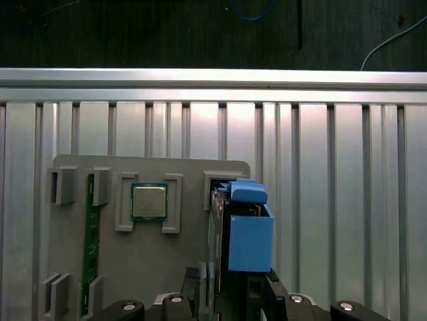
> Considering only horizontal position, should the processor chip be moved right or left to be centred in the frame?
Right
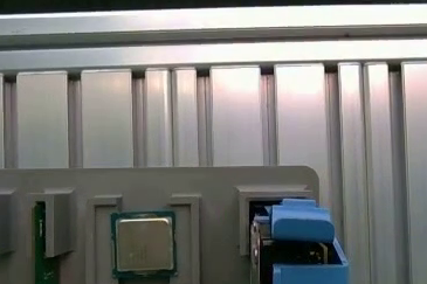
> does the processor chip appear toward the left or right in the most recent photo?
Left
